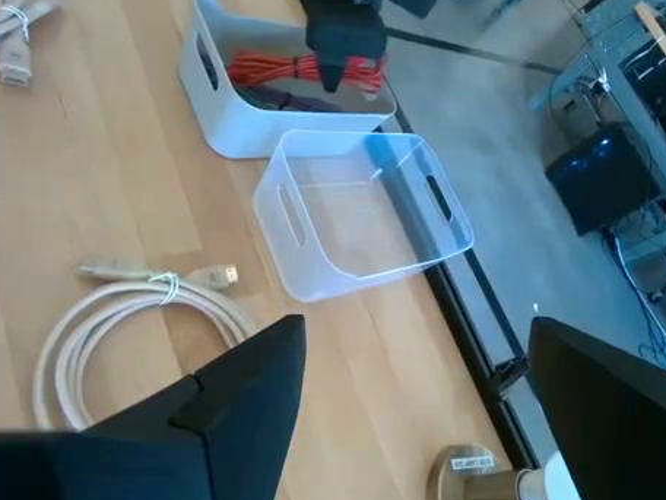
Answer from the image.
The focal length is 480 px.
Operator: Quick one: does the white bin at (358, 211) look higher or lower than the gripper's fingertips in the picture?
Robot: In the picture, the white bin at (358, 211) appears higher than the gripper's fingertips.
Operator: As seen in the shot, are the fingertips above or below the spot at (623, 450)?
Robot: The fingertips appear above the spot at (623, 450) in the shot.
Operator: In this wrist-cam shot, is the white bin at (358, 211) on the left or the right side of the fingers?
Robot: Going by the photo, left.
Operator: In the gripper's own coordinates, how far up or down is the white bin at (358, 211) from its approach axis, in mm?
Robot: You'd move 83 millimeters down.
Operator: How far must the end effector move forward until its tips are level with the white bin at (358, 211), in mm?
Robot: I'd say 411 millimeters.
